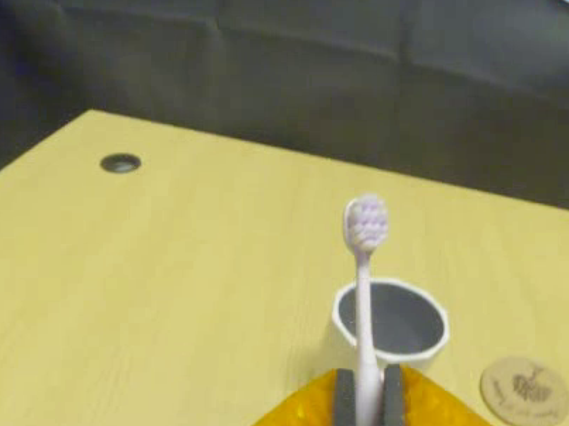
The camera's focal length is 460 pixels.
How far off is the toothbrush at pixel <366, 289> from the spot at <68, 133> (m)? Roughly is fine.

0.71 meters

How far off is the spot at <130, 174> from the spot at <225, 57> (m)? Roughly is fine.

0.27 meters

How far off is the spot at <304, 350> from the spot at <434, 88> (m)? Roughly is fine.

0.51 meters

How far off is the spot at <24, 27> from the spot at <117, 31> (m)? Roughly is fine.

0.24 meters

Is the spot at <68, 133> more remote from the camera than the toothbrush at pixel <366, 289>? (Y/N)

Y

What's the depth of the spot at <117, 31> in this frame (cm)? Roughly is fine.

71 centimeters

